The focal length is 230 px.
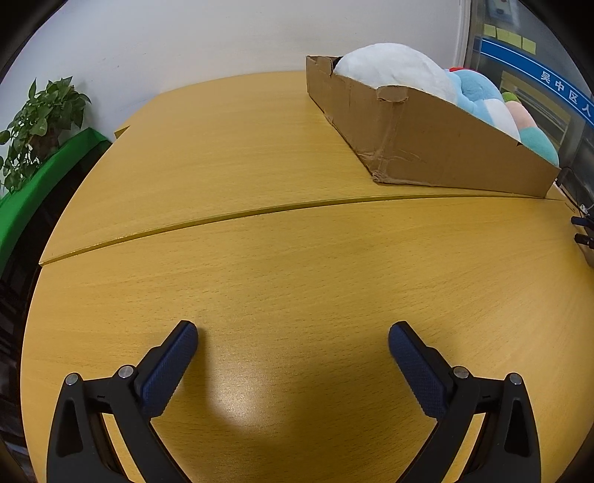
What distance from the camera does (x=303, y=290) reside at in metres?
0.14

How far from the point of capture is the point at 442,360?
7.1 cm

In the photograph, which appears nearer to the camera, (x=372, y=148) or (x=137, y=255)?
(x=137, y=255)

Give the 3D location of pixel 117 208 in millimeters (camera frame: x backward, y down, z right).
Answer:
(-188, -48, -187)

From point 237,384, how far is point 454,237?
19.7 cm

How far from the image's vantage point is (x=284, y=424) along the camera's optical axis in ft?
0.30

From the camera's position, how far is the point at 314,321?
0.413 ft

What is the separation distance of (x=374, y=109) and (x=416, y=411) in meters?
0.21

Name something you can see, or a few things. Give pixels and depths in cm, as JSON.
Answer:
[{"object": "shallow cardboard box", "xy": [426, 141], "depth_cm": 15.8}, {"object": "wooden worktop", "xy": [297, 268], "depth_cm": 14.7}]

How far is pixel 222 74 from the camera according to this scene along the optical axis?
0.60 meters

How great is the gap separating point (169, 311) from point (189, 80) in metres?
0.85

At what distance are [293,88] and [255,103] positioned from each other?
0.15 meters

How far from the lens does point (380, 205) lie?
18.3 cm

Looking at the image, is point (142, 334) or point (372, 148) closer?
point (142, 334)

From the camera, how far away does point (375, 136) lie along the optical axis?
0.563ft

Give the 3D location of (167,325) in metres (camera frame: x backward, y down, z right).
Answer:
(-0.121, 0.044, -0.078)

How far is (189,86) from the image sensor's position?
0.57 metres

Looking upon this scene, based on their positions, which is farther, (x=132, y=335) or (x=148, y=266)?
(x=148, y=266)
